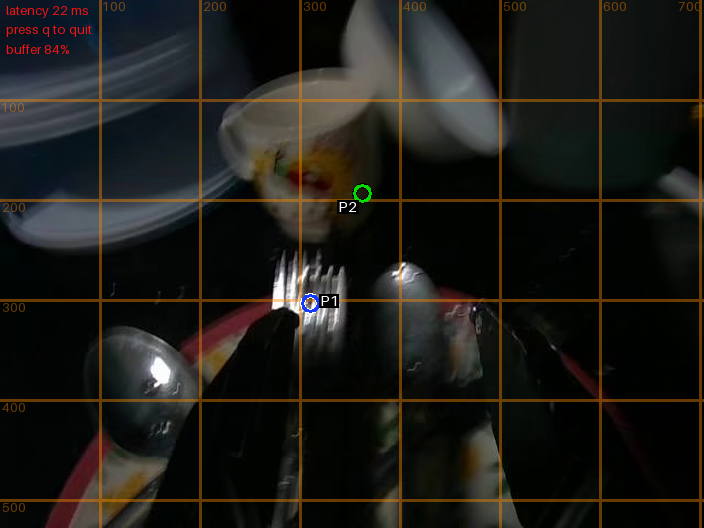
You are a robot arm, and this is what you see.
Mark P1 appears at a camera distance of 20.3cm.
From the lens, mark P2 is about 29.3cm away.
